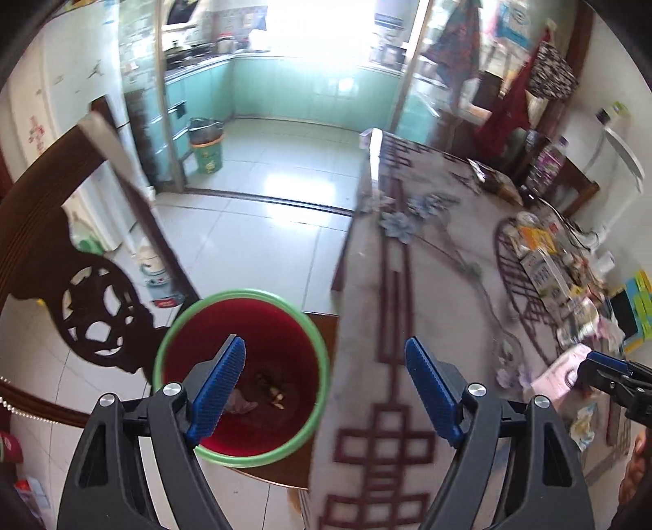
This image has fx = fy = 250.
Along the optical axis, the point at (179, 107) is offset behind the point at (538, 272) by 38.0 inches.
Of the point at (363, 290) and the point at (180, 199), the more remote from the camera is the point at (180, 199).
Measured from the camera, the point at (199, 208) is 54.0 inches away.
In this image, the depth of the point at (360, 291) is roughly 11.9 inches.
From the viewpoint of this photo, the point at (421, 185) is 18.0 inches away.
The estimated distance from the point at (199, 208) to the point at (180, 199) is 8.1 inches.
